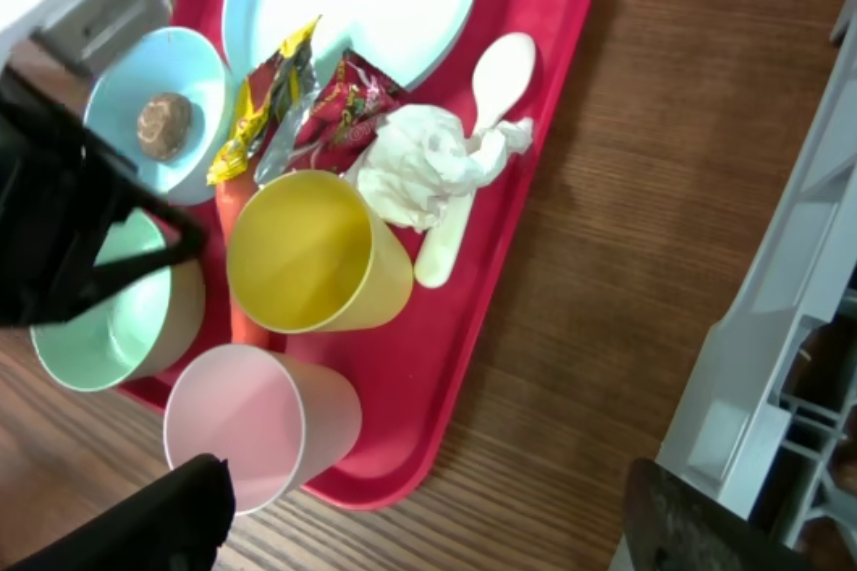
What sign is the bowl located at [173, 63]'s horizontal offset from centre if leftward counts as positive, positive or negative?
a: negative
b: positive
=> b
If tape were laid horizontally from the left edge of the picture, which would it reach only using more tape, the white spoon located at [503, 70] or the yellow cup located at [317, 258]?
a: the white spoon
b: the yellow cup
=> a
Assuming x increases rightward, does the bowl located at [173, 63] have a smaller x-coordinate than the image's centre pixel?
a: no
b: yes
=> b
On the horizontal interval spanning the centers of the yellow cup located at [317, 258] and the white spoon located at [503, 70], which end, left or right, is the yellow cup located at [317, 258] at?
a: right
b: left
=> b
